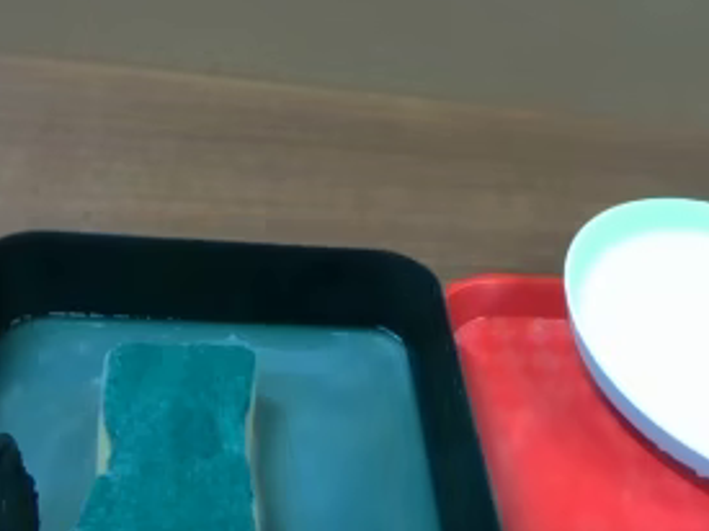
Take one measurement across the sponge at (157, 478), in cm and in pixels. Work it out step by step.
Real span ≈ 4.7 cm
Edge pixels: (96, 478), (251, 478)
Span in pixels = 251 - 96 = 155 px
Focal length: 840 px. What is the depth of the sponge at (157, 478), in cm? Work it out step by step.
Distance = focal length · real span / span in pixels = 840 · 4.7 / 155 = 25.5 cm
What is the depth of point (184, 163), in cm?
49.0
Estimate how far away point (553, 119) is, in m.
0.641
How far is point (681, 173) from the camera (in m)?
0.599
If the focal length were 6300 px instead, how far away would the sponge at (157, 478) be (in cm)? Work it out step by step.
Distance = focal length · real span / span in pixels = 6300 · 4.7 / 155 = 191.0 cm
